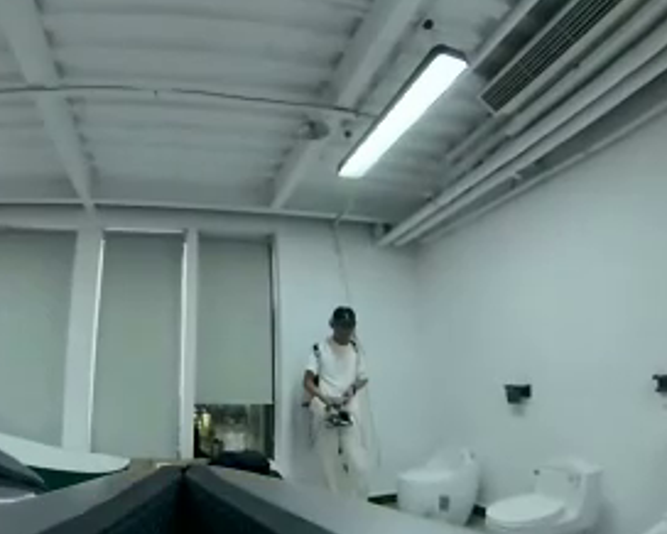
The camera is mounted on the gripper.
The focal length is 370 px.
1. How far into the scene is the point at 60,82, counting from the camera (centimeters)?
155.2
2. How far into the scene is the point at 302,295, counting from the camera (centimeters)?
334.5
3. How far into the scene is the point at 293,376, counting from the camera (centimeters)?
312.5
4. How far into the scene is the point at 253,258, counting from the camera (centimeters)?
337.4
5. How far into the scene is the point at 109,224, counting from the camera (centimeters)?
280.3
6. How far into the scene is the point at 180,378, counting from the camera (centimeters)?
284.5
